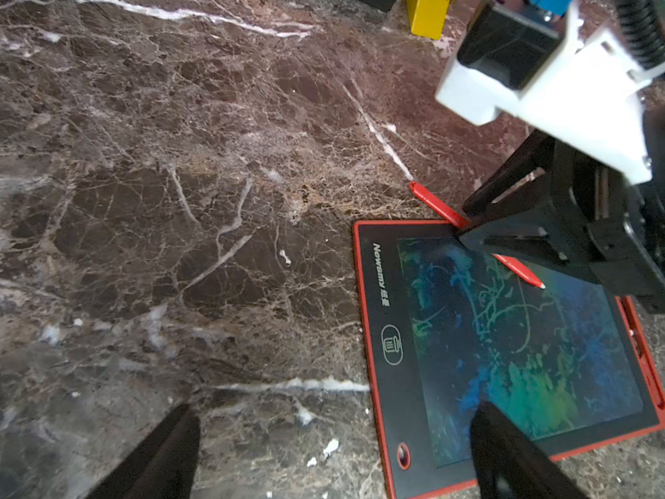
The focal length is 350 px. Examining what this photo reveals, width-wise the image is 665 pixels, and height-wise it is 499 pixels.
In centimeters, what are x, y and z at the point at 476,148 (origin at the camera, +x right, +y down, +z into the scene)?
(11.5, -7.6, 27.3)

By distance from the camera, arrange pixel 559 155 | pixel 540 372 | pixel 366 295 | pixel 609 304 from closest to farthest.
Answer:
pixel 559 155 → pixel 366 295 → pixel 540 372 → pixel 609 304

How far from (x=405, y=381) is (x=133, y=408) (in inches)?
5.35

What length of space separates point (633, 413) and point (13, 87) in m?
0.420

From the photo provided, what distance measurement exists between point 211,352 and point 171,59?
0.560 ft

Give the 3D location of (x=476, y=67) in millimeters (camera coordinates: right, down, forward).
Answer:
(57, -68, 134)

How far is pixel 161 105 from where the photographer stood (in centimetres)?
20.5

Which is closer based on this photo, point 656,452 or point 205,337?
point 205,337

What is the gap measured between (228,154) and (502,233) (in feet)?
0.559

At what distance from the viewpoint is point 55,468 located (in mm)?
150

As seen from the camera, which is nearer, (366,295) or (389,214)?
(366,295)

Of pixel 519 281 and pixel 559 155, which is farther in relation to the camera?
pixel 519 281

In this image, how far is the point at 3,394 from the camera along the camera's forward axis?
0.151 meters

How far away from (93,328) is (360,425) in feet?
0.456

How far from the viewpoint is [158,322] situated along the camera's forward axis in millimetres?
175

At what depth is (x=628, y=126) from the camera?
0.433ft

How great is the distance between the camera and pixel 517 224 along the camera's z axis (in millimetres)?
188

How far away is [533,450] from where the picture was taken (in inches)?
3.05

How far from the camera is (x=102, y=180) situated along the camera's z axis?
0.605 feet

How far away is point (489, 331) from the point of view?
22.5cm

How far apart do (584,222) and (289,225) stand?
0.486 ft

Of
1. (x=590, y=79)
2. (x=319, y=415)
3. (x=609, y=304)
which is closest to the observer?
(x=590, y=79)

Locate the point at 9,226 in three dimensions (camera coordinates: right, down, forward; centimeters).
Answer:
(-15.5, -1.1, 16.6)
